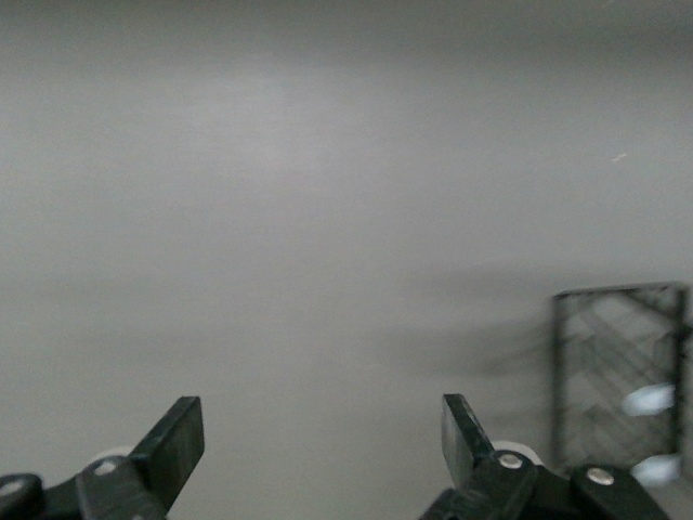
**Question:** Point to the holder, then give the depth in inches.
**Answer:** column 617, row 369, 18.8 inches

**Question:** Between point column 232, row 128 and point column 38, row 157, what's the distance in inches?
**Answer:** Measured point to point, point column 232, row 128 and point column 38, row 157 are 9.8 inches apart.

